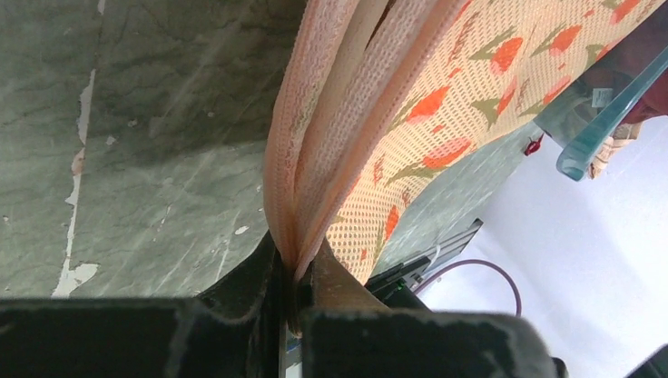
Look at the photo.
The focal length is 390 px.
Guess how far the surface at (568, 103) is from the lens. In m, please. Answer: The surface at (568, 103) sits about 0.358m away.
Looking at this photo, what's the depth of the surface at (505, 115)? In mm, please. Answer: Estimated at 231mm.
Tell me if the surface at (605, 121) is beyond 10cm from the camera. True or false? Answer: True
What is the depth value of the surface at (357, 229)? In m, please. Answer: Approximately 0.181m.
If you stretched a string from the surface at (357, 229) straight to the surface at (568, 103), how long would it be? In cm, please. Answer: Around 28.4cm, point to point.
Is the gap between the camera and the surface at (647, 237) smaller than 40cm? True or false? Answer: False
